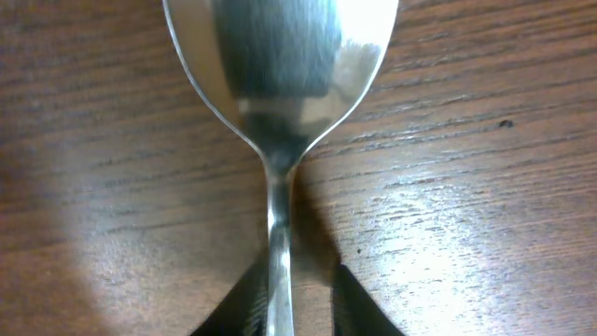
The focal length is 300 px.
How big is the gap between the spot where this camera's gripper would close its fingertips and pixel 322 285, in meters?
0.011

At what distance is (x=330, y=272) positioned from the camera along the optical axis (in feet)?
0.318

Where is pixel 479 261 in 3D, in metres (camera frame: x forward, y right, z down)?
(0.097, 0.060, 0.031)

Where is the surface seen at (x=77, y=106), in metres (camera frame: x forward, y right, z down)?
(0.072, -0.052, -0.014)

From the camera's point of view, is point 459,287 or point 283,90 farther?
point 459,287

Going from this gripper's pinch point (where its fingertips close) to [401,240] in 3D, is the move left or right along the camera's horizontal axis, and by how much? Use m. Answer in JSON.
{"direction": "right", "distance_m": 0.032}

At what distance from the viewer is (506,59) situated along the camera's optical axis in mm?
69

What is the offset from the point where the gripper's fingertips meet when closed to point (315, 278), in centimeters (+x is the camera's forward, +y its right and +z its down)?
(0.3, 0.7, 0.1)

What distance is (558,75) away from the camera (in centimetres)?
7.1

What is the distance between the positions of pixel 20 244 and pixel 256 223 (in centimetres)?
7.1

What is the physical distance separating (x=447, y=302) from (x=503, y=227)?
0.034 m

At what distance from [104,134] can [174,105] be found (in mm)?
20

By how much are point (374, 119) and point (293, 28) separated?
29 millimetres

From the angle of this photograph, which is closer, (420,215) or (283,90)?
(283,90)

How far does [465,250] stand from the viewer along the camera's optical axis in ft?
0.311

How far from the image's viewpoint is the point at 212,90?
6.6 centimetres

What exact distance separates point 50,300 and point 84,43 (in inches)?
3.40

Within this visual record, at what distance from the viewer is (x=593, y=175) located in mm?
84

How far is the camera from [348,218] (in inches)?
3.46

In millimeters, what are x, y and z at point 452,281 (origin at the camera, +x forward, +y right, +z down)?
(100, 53, 38)

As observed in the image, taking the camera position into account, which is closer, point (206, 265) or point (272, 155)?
point (272, 155)

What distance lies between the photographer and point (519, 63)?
7.0 centimetres

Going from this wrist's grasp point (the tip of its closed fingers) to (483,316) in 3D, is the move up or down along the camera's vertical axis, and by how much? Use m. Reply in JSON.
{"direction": "down", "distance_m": 0.020}

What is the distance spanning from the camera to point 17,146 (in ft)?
0.248

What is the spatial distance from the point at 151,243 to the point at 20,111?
4.6 cm
